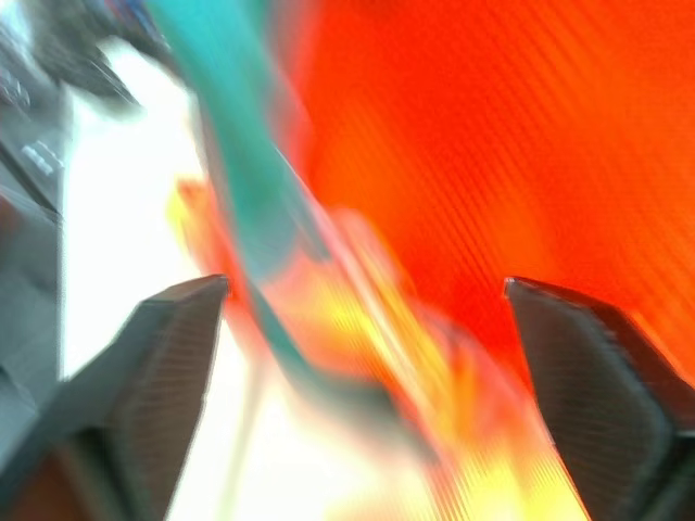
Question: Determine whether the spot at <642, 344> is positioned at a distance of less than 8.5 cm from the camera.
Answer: yep

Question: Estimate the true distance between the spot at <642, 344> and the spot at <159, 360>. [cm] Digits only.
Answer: 8

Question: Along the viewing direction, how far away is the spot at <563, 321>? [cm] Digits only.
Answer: 8

